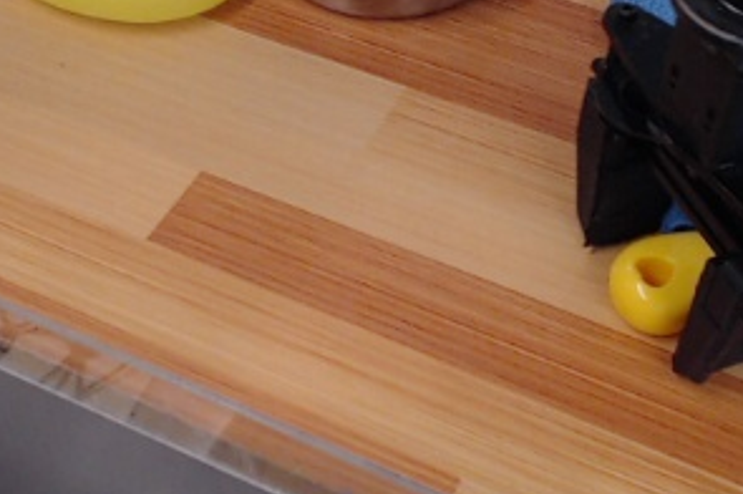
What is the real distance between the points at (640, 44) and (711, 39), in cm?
6.3
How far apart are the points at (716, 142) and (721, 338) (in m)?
0.05
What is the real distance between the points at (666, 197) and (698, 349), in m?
0.06
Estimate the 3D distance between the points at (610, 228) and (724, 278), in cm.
7.2
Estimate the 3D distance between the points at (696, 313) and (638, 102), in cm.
6.0
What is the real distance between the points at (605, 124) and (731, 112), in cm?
5.7
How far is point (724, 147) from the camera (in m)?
0.36
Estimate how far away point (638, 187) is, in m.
0.43
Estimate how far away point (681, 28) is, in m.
0.37
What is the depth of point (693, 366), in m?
0.40
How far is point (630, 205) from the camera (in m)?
0.43
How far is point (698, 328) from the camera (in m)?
0.39
